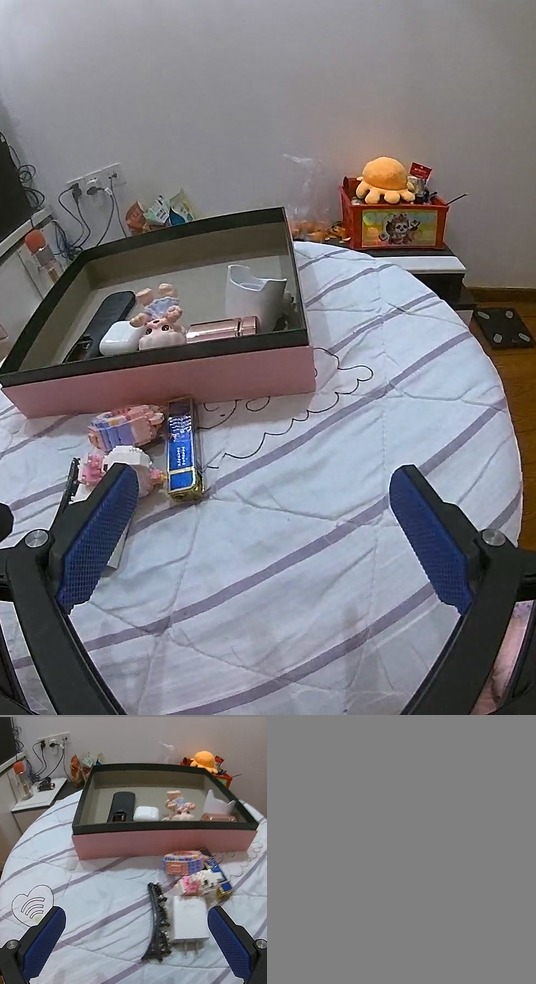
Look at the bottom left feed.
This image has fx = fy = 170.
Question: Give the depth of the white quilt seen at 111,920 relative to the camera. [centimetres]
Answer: Around 17.7 centimetres.

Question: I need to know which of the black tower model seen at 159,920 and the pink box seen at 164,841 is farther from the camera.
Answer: The pink box is more distant.

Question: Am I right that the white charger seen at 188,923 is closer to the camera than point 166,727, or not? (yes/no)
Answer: yes

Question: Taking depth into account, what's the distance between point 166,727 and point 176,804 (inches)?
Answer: Approximately 39.8 inches.

